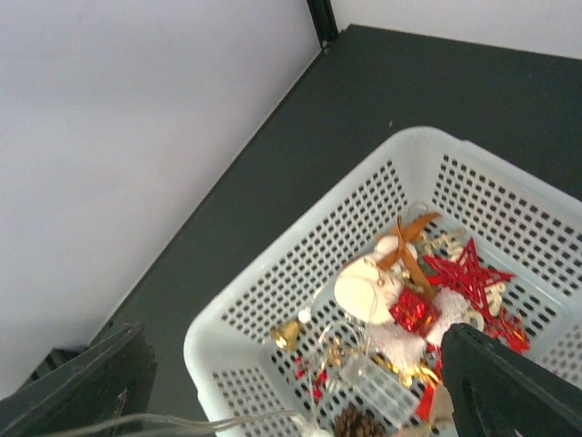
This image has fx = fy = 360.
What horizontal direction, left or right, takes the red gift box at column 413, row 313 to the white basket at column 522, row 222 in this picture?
right
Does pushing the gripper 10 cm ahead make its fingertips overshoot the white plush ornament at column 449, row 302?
no
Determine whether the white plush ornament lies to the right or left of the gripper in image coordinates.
right
